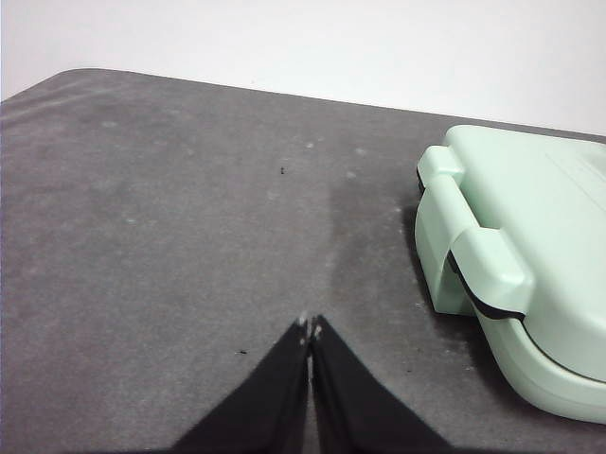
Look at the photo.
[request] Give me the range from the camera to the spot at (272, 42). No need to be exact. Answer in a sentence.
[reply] The spot at (272, 42) has a depth from the camera of 0.65 m.
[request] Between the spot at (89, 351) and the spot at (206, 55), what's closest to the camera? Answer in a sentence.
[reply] Of the spot at (89, 351) and the spot at (206, 55), the shallower in depth is the spot at (89, 351).
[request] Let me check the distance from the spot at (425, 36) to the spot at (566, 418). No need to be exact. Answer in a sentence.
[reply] From the spot at (425, 36) to the spot at (566, 418) it is 0.57 m.
